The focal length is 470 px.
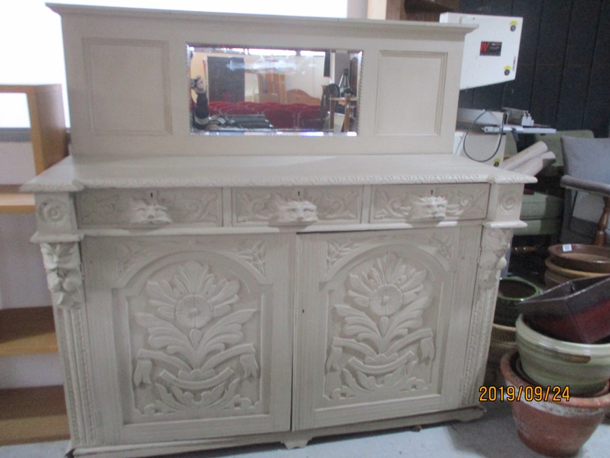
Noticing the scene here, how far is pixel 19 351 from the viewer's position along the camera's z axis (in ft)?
4.66

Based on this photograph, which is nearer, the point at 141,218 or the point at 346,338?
the point at 141,218

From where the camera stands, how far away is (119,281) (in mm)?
1307

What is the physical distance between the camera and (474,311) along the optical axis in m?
1.54

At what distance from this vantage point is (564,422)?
4.75 ft

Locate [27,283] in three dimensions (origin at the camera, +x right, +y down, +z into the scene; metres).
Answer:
(-0.97, 0.19, 1.66)

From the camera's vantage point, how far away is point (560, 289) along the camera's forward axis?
1607 millimetres

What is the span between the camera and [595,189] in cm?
240

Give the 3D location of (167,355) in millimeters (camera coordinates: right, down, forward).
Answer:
(-406, 373, 1394)

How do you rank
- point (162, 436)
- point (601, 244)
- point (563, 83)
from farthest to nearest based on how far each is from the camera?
1. point (563, 83)
2. point (601, 244)
3. point (162, 436)

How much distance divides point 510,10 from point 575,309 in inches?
103

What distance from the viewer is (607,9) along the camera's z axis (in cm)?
344

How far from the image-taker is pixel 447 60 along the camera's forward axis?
5.54 feet

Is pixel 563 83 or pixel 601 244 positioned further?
pixel 563 83

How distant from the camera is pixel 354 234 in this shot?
1.39m

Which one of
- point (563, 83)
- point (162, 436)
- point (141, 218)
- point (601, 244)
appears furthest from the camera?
point (563, 83)

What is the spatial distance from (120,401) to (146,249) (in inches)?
18.9

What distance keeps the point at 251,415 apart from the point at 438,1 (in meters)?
1.89

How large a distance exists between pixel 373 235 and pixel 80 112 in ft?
3.26

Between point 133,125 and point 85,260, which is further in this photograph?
point 133,125

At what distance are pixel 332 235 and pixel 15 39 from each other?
1374 mm

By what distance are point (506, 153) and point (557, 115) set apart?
0.83 m

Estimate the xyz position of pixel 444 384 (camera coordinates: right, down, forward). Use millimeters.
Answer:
(471, 522, 1593)
